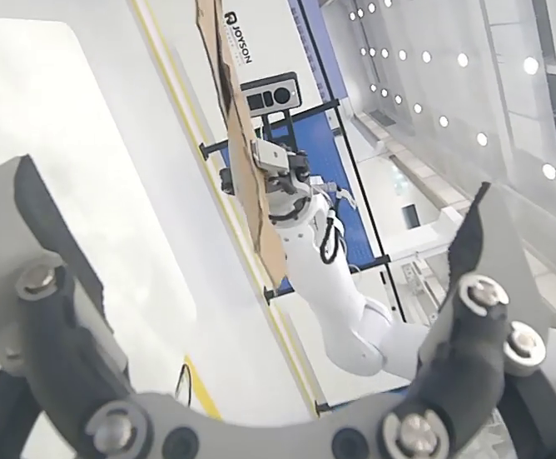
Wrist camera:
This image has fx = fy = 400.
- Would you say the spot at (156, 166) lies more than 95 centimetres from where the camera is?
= Yes
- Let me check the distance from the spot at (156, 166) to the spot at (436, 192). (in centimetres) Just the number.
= 541
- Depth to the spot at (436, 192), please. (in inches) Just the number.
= 259
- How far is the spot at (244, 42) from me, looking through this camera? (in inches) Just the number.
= 113
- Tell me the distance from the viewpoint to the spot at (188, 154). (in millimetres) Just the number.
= 2941
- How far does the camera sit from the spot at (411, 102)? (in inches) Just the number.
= 282
